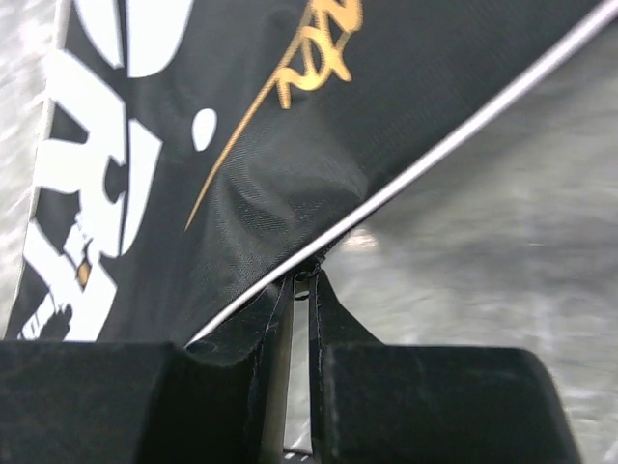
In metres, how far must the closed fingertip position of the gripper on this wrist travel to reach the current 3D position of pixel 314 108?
0.07

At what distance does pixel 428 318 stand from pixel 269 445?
13.1 centimetres

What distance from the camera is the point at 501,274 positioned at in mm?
168

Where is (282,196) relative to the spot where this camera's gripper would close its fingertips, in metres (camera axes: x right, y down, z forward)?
(-0.010, -0.034, 0.023)

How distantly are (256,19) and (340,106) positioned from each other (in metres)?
0.06

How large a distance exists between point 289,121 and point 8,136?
236 millimetres

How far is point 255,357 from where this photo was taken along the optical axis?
0.221 ft

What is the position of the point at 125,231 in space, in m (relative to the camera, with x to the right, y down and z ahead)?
(-0.126, 0.001, 0.248)

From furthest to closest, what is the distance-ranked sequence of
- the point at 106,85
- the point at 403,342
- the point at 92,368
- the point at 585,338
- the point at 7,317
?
the point at 7,317, the point at 106,85, the point at 403,342, the point at 585,338, the point at 92,368

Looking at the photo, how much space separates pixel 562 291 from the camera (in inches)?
6.32

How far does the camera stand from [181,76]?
0.20m

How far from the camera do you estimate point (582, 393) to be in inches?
6.65

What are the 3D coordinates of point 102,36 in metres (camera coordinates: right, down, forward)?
(-0.121, -0.110, 0.212)

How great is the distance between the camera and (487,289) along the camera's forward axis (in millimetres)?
172

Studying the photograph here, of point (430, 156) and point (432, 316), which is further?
point (432, 316)

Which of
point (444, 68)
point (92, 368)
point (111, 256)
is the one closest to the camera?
point (92, 368)

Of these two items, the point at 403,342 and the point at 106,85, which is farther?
the point at 106,85

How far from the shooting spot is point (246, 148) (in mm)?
183

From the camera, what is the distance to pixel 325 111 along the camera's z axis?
155mm

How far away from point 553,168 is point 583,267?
43 mm

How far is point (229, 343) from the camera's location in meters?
0.08

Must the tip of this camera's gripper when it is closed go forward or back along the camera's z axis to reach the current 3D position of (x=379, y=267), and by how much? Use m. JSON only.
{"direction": "forward", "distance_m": 0.040}

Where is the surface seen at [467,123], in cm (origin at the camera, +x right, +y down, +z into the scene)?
(5.3, -3.7, 13.2)

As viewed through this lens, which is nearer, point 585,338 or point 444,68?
point 444,68

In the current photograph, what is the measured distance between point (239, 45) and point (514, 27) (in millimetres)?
114

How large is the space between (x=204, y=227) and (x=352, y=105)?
0.11 meters

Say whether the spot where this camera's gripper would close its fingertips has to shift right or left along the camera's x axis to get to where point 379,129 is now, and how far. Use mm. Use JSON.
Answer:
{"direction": "right", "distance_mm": 30}
